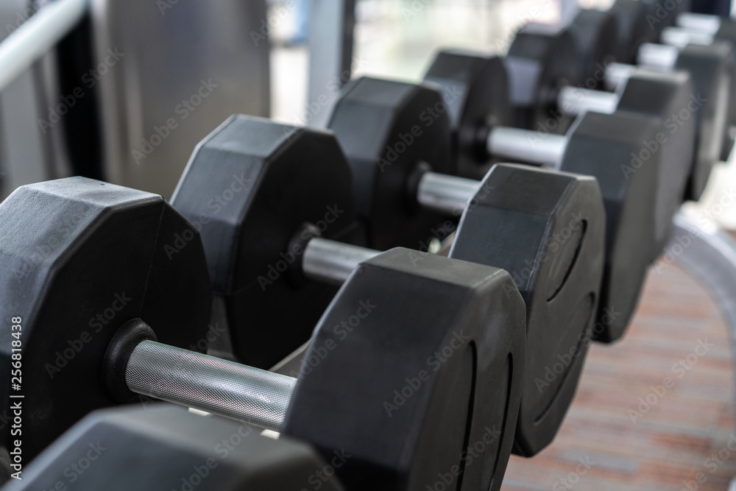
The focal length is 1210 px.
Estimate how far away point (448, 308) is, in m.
0.622
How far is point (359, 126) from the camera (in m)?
0.982
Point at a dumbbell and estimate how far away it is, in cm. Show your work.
Position in the image: (483, 235)
Opposite edges: (180, 182), (595, 297)
Size in pixels = √((595 - 180)² + (297 - 182)²) = 431 px
Real size ≈ 29.1 cm
Depth = focal length × real size / size in pixels = 1210 × 29.1 / 431 = 81.7 cm
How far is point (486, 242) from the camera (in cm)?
76.7
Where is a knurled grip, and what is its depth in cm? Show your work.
Position in the image: (209, 384)
Opposite edges: (128, 362), (287, 405)
Size in pixels = √((287 - 128)² + (405 - 362)²) = 165 px
Real size ≈ 9.7 cm
Depth = focal length × real size / size in pixels = 1210 × 9.7 / 165 = 71.1 cm
